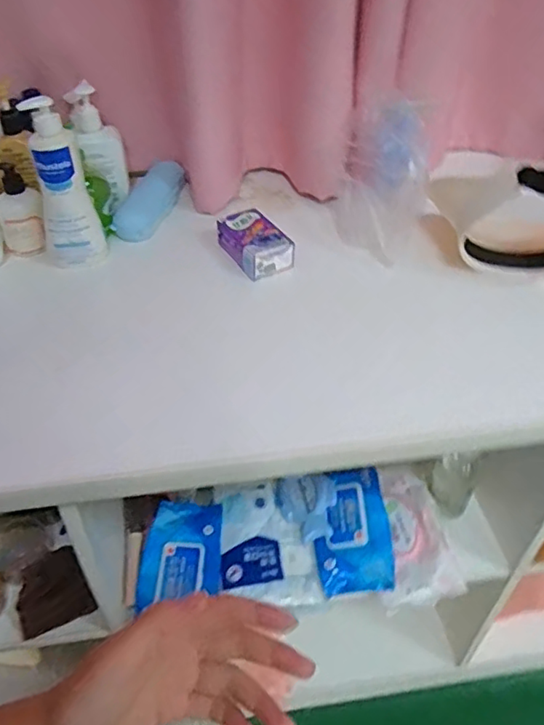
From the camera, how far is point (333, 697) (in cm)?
129.9

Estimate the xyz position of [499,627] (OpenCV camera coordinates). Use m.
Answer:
(0.465, 0.536, 1.292)

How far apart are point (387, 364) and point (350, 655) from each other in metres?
0.701

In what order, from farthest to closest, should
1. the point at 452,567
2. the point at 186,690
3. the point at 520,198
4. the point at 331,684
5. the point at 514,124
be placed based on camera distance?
the point at 331,684 → the point at 514,124 → the point at 452,567 → the point at 520,198 → the point at 186,690

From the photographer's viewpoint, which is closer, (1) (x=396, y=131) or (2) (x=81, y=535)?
(1) (x=396, y=131)

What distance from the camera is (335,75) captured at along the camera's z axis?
2.771 ft

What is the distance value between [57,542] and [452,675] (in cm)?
84.7

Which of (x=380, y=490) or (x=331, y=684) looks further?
(x=331, y=684)

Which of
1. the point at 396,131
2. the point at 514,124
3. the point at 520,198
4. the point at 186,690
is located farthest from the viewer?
the point at 514,124

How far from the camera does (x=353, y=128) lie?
0.861 metres

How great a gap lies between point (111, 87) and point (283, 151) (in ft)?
1.193

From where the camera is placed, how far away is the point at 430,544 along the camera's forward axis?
943 mm

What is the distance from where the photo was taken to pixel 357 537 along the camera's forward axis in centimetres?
94.1

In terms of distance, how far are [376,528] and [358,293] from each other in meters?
0.363

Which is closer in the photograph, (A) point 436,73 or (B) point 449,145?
(A) point 436,73

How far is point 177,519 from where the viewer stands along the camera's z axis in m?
0.957

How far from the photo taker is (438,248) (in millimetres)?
828

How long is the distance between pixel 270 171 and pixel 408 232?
0.297 meters

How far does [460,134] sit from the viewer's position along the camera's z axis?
104.7 cm

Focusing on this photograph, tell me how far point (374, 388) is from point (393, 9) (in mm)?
559

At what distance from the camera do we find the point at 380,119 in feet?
2.646

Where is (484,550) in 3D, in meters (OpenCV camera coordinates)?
(0.352, 0.307, 1.029)

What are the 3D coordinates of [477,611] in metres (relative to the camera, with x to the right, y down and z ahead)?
(0.413, 0.495, 1.264)
